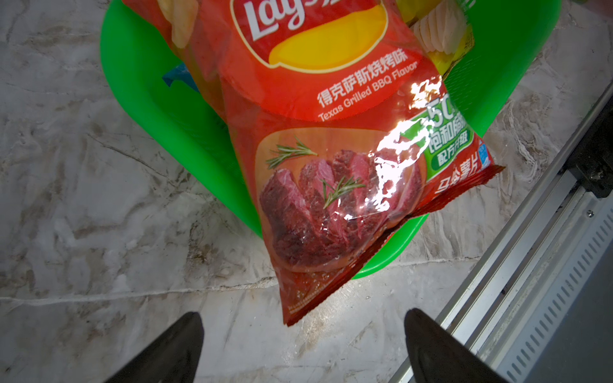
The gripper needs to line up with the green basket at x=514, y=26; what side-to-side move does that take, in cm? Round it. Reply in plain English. The sideways correction needed to align the end effector with the green basket at x=514, y=26 is 22 centimetres right.
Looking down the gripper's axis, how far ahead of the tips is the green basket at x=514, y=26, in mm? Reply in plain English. Depth-wise, along the approach, the green basket at x=514, y=26 lies in front of the fingers by 216 millimetres.
